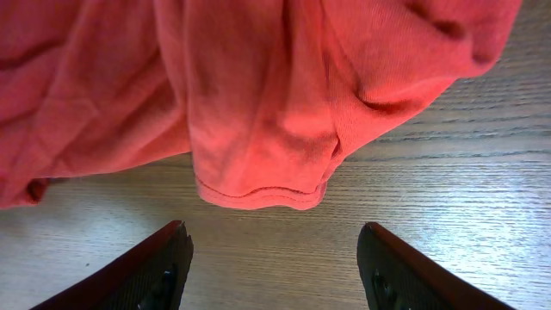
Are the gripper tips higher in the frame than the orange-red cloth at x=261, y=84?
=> no
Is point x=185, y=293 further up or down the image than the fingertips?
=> down
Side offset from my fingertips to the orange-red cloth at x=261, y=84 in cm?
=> left by 0.6
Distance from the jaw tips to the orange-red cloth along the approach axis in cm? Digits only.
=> 6.2
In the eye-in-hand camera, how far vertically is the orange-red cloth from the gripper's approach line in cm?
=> up by 4.6
